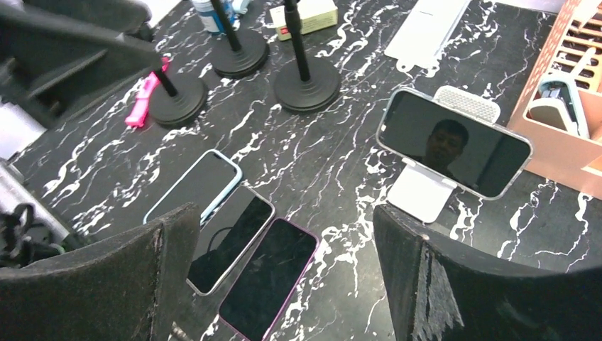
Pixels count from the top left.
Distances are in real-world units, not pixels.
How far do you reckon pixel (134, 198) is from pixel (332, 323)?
35.1 cm

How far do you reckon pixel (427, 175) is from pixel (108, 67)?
36.6 cm

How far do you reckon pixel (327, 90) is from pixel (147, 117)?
32.6 cm

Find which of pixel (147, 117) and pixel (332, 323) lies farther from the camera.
pixel (147, 117)

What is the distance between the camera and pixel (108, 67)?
19.2 cm

